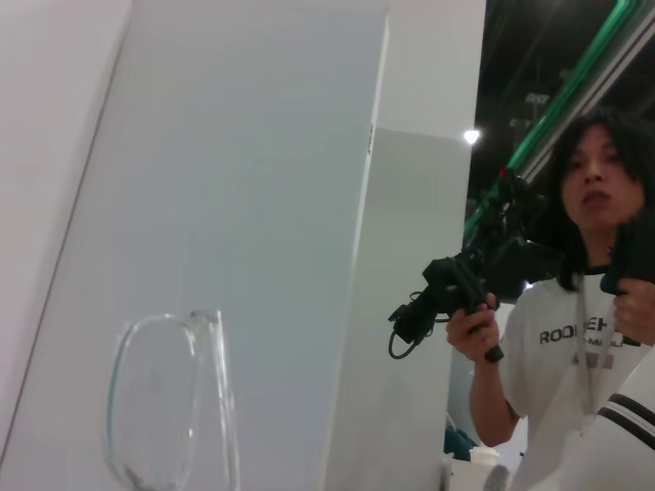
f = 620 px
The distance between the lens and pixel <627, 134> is 4ft.
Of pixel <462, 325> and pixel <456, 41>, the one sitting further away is pixel <456, 41>.
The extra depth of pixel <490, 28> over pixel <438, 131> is 8ft.
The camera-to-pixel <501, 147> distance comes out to 19ft.
